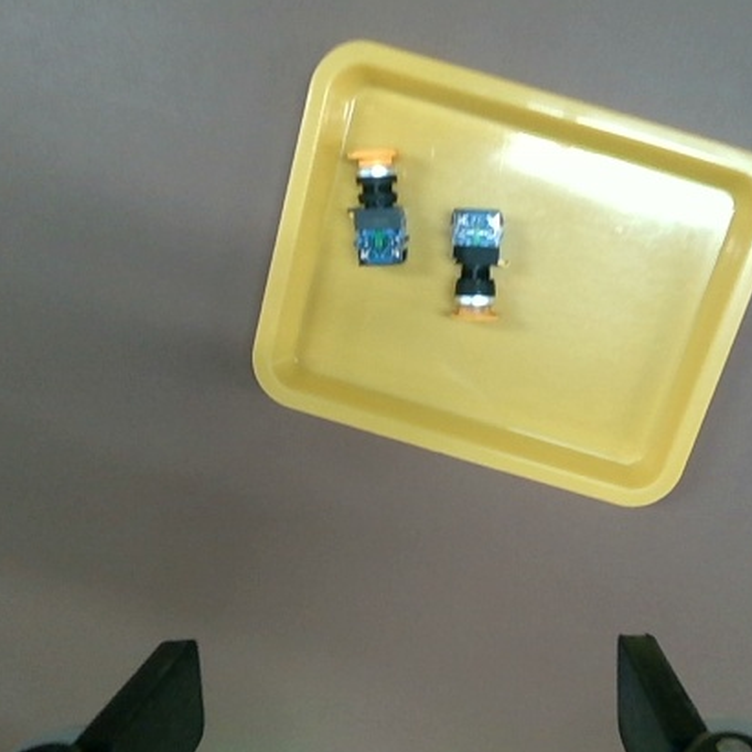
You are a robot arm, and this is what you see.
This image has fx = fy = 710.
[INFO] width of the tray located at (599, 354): 332 millimeters
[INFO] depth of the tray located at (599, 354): 535 millimeters
